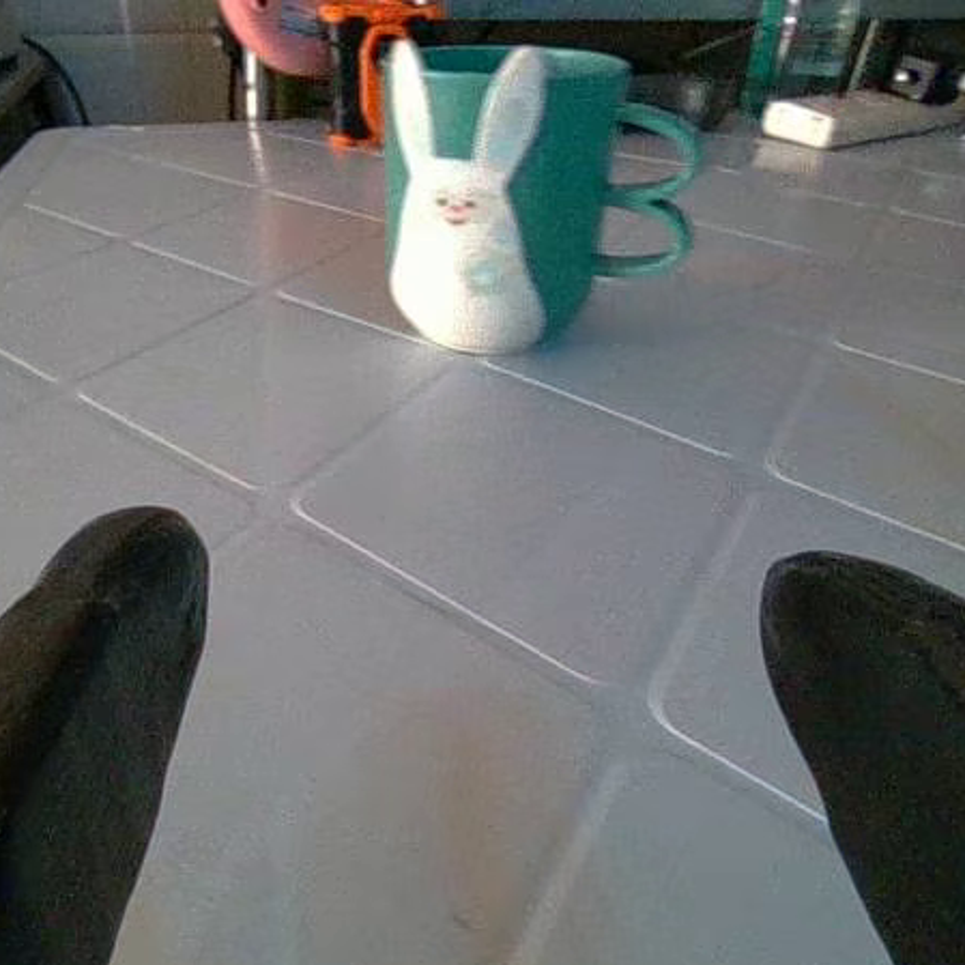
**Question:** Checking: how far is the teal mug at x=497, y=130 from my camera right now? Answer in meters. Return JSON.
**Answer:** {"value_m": 0.250}

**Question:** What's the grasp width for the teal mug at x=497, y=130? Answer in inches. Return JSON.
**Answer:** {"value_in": 3.8}

